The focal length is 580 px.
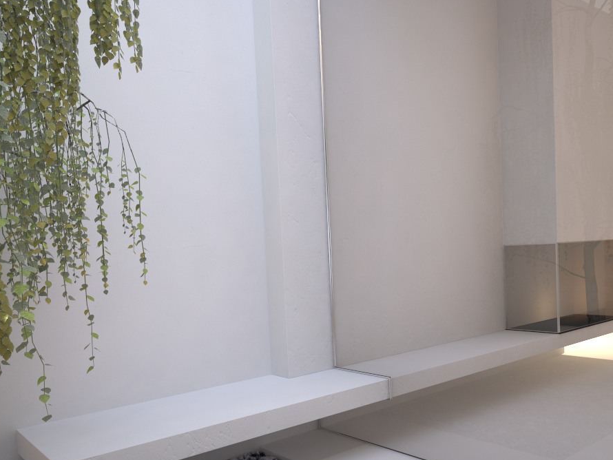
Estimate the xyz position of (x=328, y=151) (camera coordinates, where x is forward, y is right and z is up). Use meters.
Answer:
(3.39, 0.13, 0.44)

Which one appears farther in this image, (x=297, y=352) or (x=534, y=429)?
(x=297, y=352)

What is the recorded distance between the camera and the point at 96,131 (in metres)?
3.02

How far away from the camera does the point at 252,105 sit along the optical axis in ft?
11.3

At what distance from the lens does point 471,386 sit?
2468mm

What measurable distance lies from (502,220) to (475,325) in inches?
19.1

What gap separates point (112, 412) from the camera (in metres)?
2.90

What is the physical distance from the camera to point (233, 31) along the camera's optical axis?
11.2ft

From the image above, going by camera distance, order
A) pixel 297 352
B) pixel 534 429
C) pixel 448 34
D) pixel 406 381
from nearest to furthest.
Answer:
pixel 534 429, pixel 448 34, pixel 406 381, pixel 297 352

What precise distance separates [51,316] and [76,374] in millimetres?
281

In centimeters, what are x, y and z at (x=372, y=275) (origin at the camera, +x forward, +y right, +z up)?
(307, 35, -24)

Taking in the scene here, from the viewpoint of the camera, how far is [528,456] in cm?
219

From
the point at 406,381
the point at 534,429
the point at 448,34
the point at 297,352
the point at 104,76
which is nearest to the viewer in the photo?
the point at 534,429

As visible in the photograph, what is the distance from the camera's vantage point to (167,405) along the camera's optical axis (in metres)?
2.90

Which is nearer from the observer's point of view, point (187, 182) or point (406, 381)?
point (406, 381)

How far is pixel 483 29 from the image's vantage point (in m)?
2.41

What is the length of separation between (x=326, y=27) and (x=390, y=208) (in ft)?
3.76

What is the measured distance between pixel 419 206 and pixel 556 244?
806mm

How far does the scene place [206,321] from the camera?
322cm

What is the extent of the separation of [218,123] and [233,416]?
5.08 feet

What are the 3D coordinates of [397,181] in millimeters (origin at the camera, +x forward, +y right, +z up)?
(2892, 442, 244)

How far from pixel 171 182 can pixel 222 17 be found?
93cm

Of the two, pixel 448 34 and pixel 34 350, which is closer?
pixel 34 350
